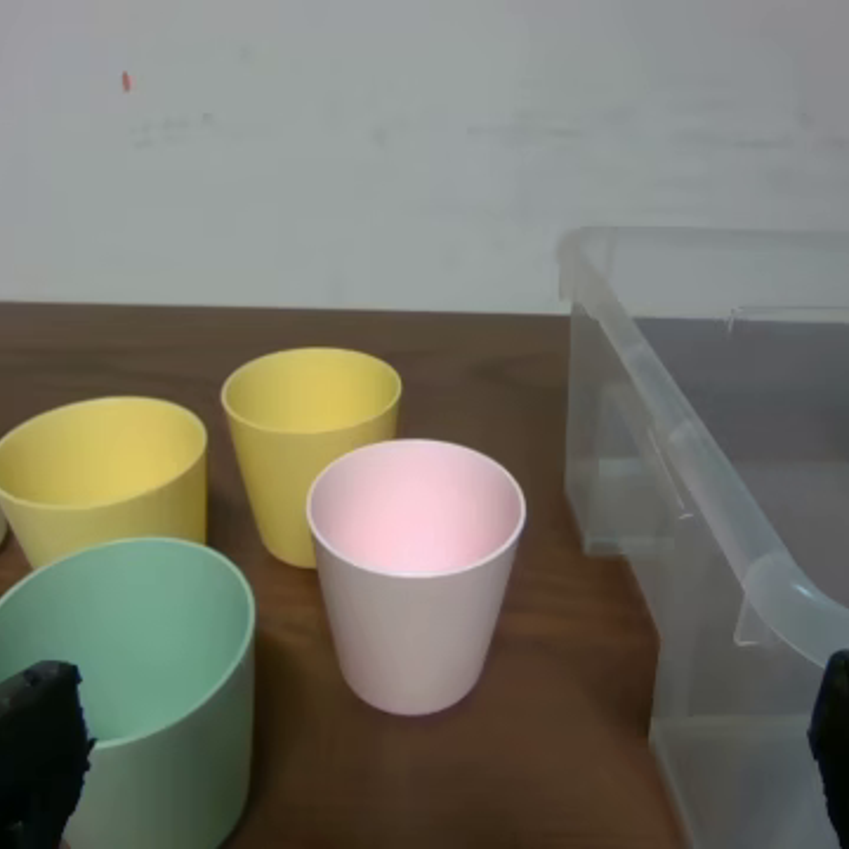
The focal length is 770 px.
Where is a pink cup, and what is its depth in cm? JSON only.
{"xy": [416, 498], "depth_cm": 30.4}
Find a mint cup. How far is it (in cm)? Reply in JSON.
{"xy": [137, 611], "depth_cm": 25.3}
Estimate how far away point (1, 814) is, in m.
0.081
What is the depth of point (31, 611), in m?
0.229
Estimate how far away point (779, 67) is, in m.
0.506
